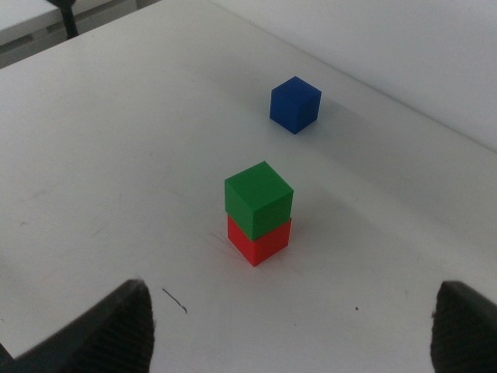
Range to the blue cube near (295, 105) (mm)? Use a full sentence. Relative to the camera, the blue cube near (295, 105) sits at a depth of 636 millimetres.
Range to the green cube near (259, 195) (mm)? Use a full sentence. Relative to the camera, the green cube near (259, 195) sits at a depth of 454 millimetres.
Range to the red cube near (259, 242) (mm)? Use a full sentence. Relative to the camera, the red cube near (259, 242) sits at a depth of 488 millimetres.
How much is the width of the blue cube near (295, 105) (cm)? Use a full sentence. The real-world width of the blue cube near (295, 105) is close to 7.9 centimetres.
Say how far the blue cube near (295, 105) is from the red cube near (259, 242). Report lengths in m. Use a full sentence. The 3D distance between the blue cube near (295, 105) and the red cube near (259, 242) comes to 0.230 metres.
